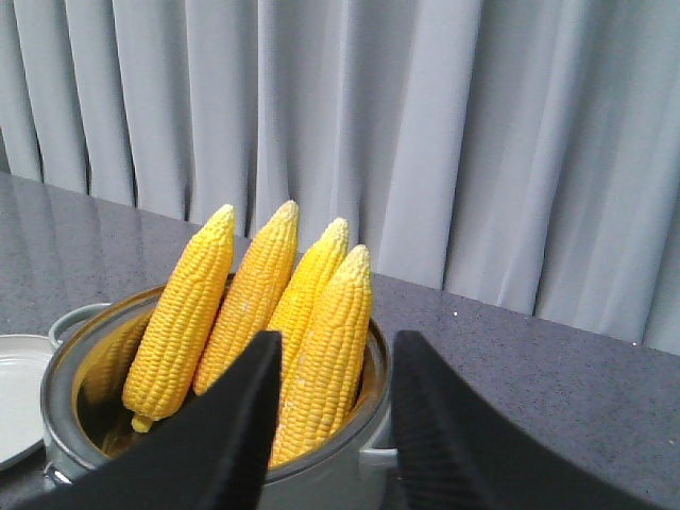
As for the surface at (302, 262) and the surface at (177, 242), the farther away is the surface at (177, 242).
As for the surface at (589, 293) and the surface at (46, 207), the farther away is the surface at (46, 207).
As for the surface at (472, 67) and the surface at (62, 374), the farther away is the surface at (472, 67).
